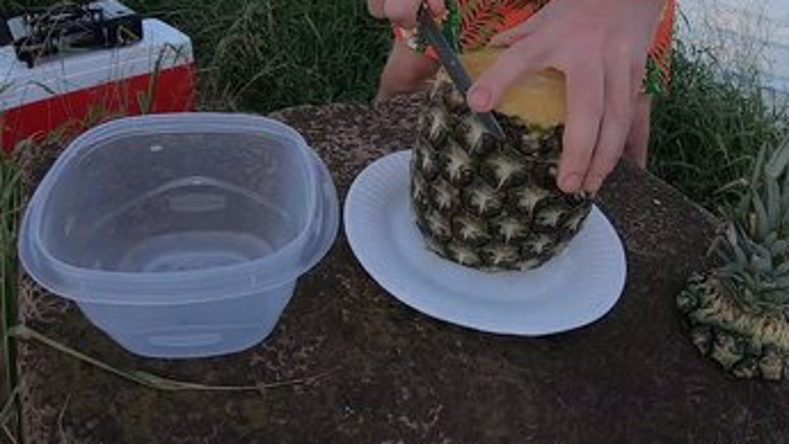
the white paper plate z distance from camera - 971 millimetres
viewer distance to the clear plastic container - 1004 millimetres
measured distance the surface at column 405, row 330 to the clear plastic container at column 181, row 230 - 198 millimetres
